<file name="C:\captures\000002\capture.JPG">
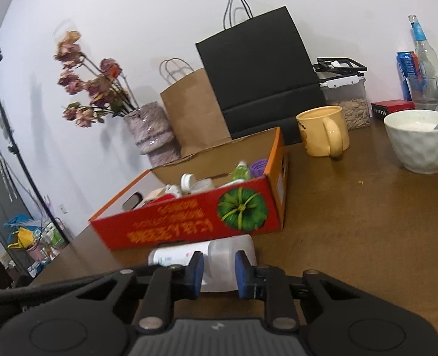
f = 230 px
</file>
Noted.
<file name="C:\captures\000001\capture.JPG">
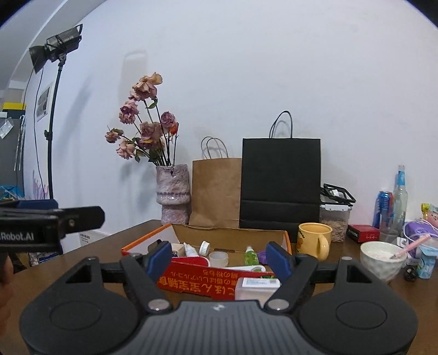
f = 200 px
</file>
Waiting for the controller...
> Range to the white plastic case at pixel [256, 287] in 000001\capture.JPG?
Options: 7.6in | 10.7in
10.7in
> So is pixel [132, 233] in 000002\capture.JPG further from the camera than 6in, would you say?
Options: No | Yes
Yes
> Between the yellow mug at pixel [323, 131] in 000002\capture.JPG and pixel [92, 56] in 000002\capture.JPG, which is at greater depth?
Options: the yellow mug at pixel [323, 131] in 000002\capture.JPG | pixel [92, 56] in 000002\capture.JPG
pixel [92, 56] in 000002\capture.JPG
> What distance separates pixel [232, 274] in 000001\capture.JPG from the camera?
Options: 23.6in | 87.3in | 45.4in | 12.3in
12.3in
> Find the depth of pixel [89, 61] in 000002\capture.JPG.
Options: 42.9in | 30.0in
30.0in
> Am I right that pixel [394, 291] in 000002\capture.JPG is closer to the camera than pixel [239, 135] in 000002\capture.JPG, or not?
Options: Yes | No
Yes
